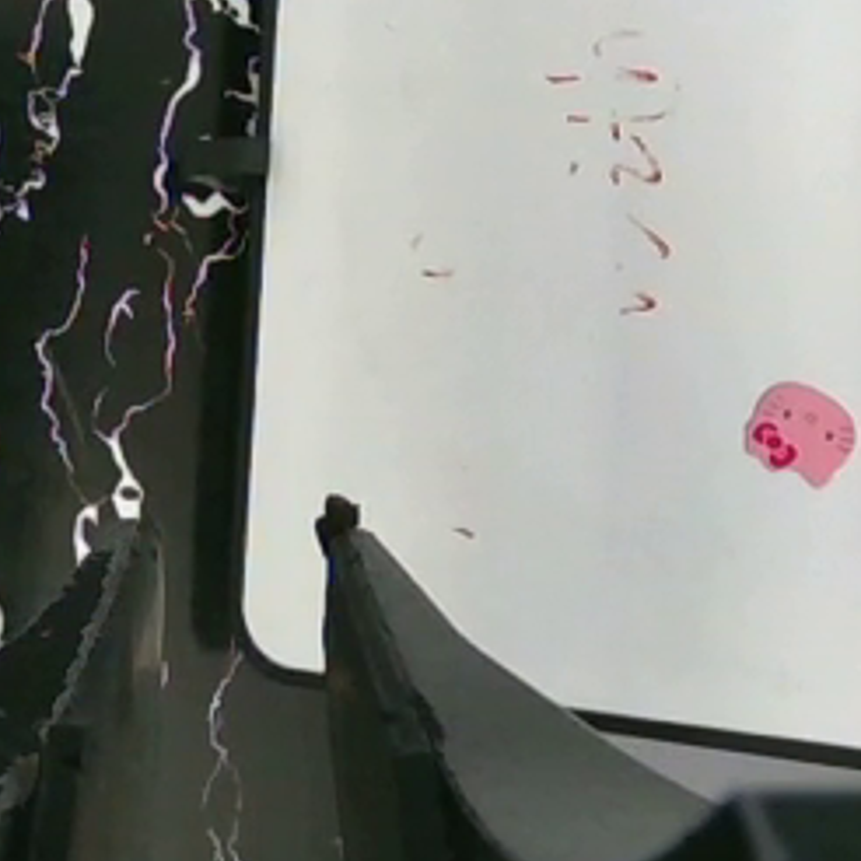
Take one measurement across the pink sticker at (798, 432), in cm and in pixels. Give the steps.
True span ~ 2.8 cm
Endpoints: (754, 410), (848, 457)
Span in the image = sqrt((848 - 754)**2 + (457 - 410)**2) = 105 px
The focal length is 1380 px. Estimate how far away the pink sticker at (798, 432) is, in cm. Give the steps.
Depth = focal length * true span / span in the image = 1380 * 2.8 / 105 = 36.8 cm
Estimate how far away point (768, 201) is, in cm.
38.9
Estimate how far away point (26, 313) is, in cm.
47.2
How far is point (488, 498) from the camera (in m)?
0.426
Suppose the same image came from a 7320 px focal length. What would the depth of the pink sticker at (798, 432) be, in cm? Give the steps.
Depth = focal length * true span / span in the image = 7320 * 2.8 / 105 = 195.2 cm
